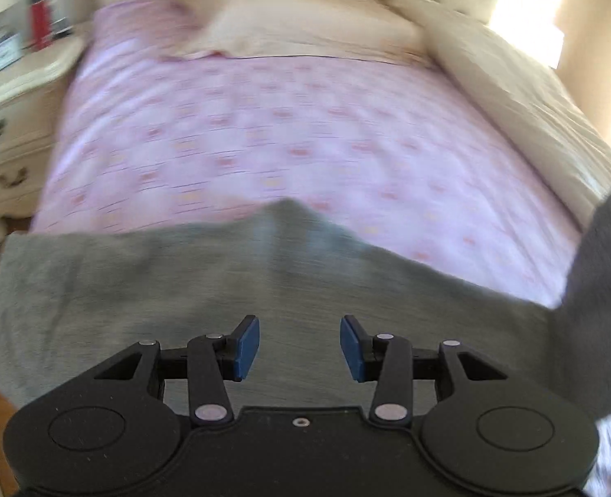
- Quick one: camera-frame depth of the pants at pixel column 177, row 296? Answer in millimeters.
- About 210 mm from the camera.
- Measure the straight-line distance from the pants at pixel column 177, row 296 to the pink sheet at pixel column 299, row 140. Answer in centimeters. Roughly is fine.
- Best guess: 23 cm.
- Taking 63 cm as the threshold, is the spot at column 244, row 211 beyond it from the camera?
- No
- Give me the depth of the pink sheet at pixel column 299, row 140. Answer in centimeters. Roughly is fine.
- About 35 cm.
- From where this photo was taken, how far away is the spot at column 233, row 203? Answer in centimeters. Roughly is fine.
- Its depth is about 28 cm.
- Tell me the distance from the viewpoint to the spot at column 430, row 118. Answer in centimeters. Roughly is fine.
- It's roughly 47 cm from the lens.
